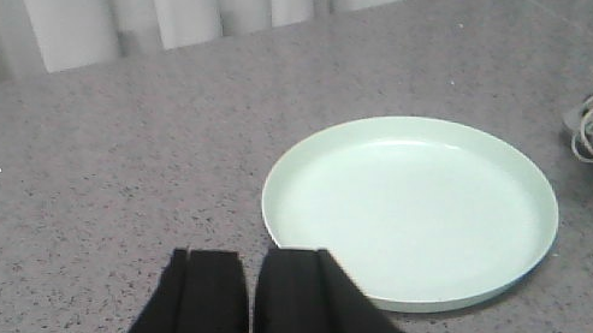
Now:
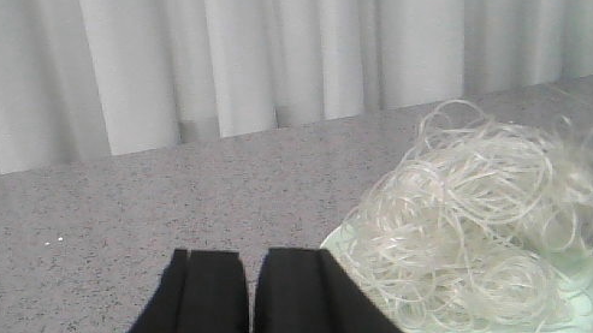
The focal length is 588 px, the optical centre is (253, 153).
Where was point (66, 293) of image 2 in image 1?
[9, 231]
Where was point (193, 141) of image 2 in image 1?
[134, 54]
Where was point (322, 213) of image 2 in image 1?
[273, 133]
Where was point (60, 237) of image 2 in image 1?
out of view
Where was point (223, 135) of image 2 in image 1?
[166, 46]
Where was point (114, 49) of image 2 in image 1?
out of view
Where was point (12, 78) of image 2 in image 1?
out of view
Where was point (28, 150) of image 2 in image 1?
out of view
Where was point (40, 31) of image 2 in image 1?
out of view
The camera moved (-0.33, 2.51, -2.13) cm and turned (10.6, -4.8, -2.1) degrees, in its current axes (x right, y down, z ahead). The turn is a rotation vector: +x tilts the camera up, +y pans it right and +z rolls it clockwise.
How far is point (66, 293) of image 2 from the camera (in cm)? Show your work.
Same point in image 1: (9, 231)
Lens distortion: small
Corrected for the turn = (9, 231) rotated by (-10.6, 4.8, 2.1) degrees = (52, 333)
Shift in y = 333 − 293 = 40 px
Pixels from centre = 333 − 153 = 180 px
Depth = (focal length × move down − pixels from centre × move ahead) ÷ shift = (588 × 2.51 − 180 × (-2.13)) ÷ 40 = (1475.88 − (-383.4)) ÷ 40 = 1859.28 ÷ 40 = 46.5 cm
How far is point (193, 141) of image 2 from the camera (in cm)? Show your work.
Same point in image 1: (134, 54)
Lens distortion: small
Corrected for the turn = (134, 54) rotated by (-10.6, 4.8, 2.1) degrees = (188, 161)
Shift in y = 161 − 141 = 20 px
Pixels from centre = 161 − 153 = 8 px
Depth = (focal length × move down − pixels from centre × move ahead) ÷ shift = (588 × 2.51 − 8 × (-2.13)) ÷ 20 = (1475.88 − (-17.04)) ÷ 20 = 1492.92 ÷ 20 = 74.6 cm
